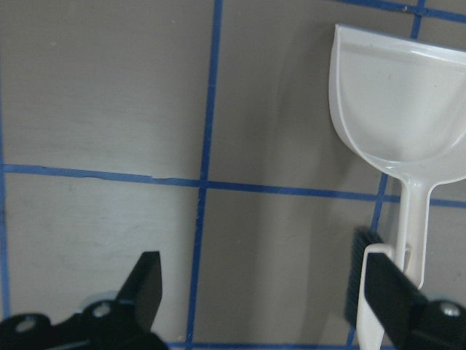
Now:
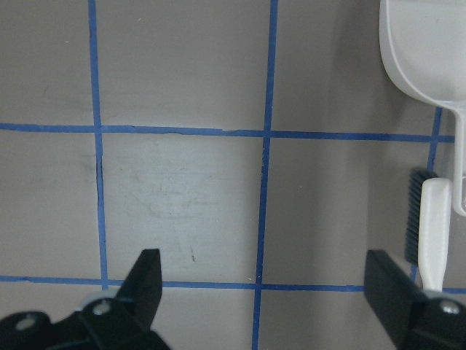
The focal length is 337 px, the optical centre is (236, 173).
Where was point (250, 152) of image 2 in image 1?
[183, 203]
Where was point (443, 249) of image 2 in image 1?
hidden
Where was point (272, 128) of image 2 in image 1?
[209, 178]
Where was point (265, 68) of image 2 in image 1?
[204, 112]
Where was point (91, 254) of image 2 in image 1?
out of view
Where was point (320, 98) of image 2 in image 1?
[263, 149]
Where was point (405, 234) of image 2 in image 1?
[344, 294]
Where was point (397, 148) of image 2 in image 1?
[341, 205]
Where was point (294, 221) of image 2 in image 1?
[229, 278]
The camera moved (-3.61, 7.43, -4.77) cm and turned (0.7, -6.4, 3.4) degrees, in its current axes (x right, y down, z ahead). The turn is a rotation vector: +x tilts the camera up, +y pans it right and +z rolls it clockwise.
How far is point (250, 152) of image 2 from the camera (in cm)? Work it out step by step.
In image 1: (183, 203)
Lens distortion: small
Without the rotation = (183, 203) rotated by (-0.7, 6.4, -3.4) degrees = (223, 209)
Disparity in y = 209 - 152 = 57 px
Pixels from centre = 209 - 173 = 36 px
Depth = (focal length * move down - pixels from centre * move ahead) / disparity = (337 * 7.43 - 36 * (-4.77)) / 57 = (2503.91 - (-171.72)) / 57 = 2675.63 / 57 = 46.9 cm
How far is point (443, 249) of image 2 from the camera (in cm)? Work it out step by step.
In image 1: hidden, so can't triangulate
Depth ≈ 44.6 cm
